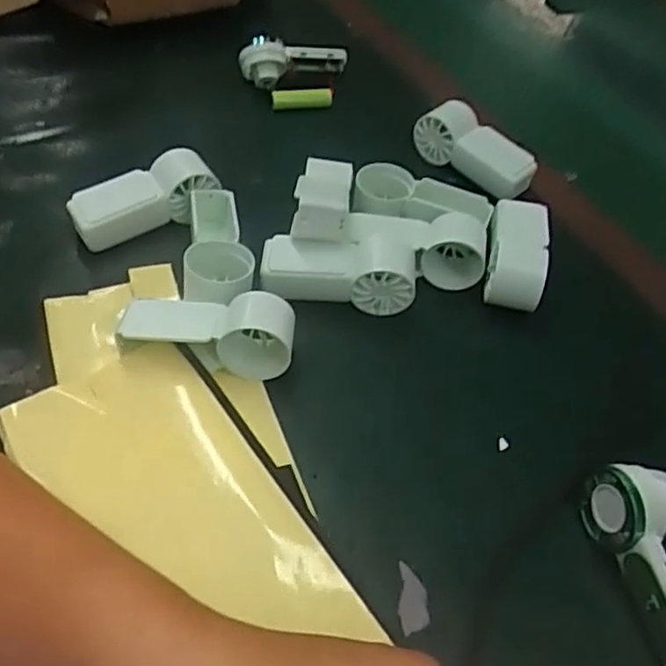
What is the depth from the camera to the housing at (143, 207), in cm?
43.4
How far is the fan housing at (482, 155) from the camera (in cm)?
51.4
